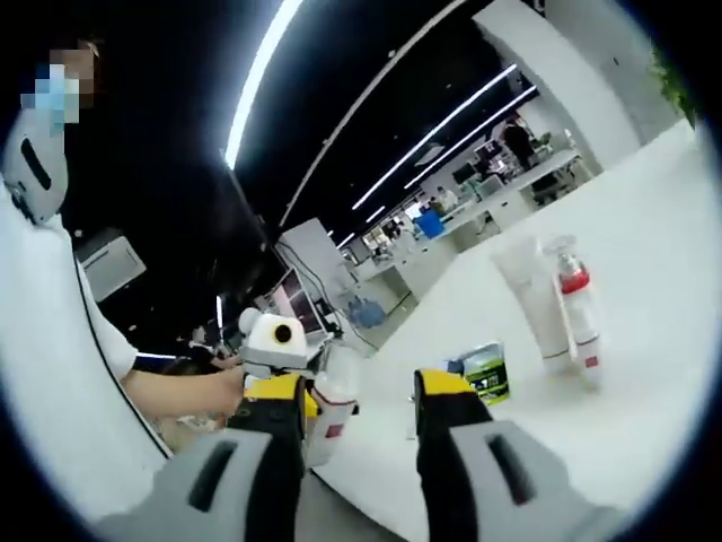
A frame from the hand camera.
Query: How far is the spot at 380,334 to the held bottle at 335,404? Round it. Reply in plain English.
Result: distance from the spot at 380,334 to the held bottle at 335,404 is roughly 10 ft
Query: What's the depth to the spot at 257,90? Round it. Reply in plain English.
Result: The camera sees the spot at 257,90 at a depth of 4 ft.
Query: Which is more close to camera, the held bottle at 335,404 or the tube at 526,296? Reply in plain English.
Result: Of the two, the held bottle at 335,404 and the tube at 526,296, the one nearest the camera is the held bottle.
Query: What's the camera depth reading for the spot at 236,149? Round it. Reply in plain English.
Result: In camera coordinates, the spot at 236,149 has a depth of 6 ft.
